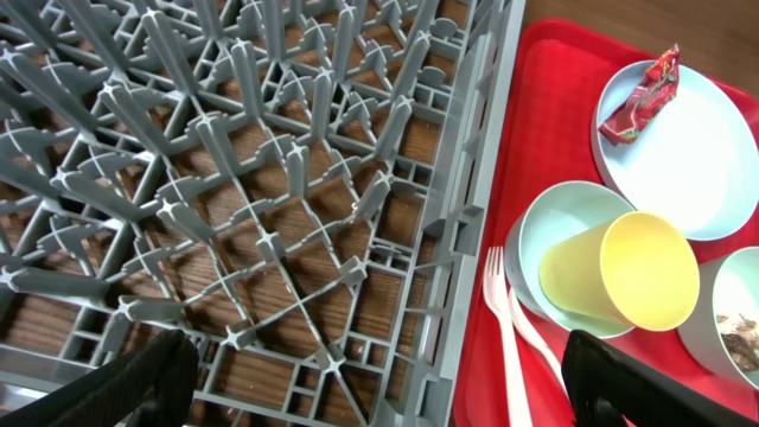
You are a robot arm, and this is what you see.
### How far past the fingertips, in the pointing direction, is the white plate at <683, 173> (centimeters)? Use a full sentence.
Only counting the approach direction, the white plate at <683, 173> is forward of the fingertip plane by 29.2cm.

### How far off is the red foil wrapper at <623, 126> from the hand's fingertips (centimeters)? Use a full sentence.
Distance from the claw tips to the red foil wrapper is estimated at 35.9cm.

### Side offset from my fingertips to the yellow cup (centimeters)? Use a full sentence.
In the left-right direction, the yellow cup is displaced from the claw by 17.5cm to the right.

